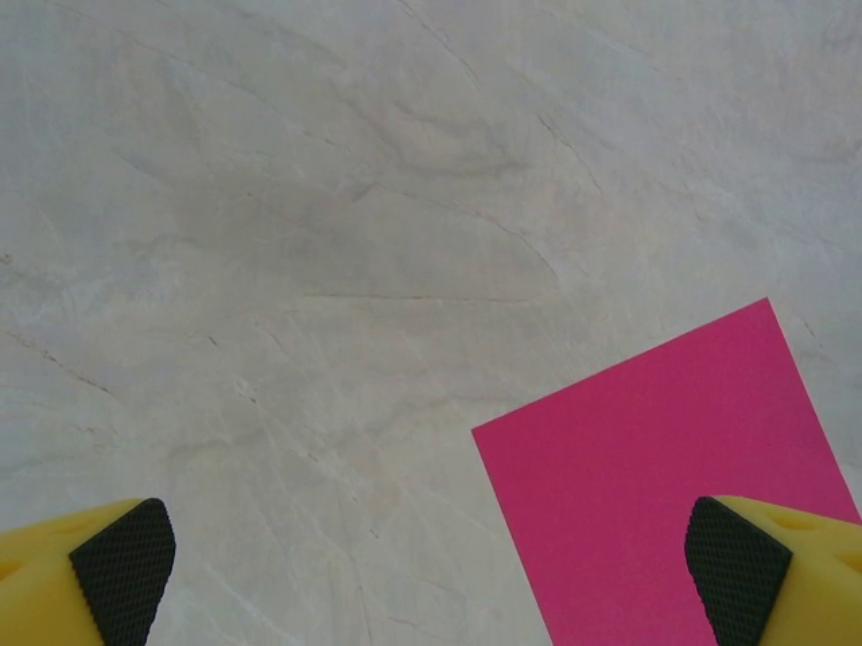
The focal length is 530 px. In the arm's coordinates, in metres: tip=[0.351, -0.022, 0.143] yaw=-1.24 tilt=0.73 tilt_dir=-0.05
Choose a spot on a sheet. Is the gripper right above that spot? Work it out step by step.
Sheet: pixel (660, 471)
Going straight down, the gripper lands at: (327, 478)
Error right in the image ~ 0.158 m
Error up in the image ~ -0.001 m
Image right, in the arm's axes = (cos(yaw), sin(yaw)) = (cos(-1.24), sin(-1.24)) = (0.325, -0.946)
Image up, in the arm's axes = (-sin(yaw), cos(yaw)) = (0.946, 0.325)
Move = error right * image right + error up * image up = 0.158 * (0.325, -0.946) + (-0.001) * (0.946, 0.325) = (0.050, -0.150) m
Target = tip + move = (0.351, -0.022) + (0.050, -0.150) = (0.401, -0.172) m
Length of the move = sqrt(0.050**2 + (-0.150)**2) = 0.158 m
Lined up (within 0.02 m)? 0.158 >= 0.02, so no
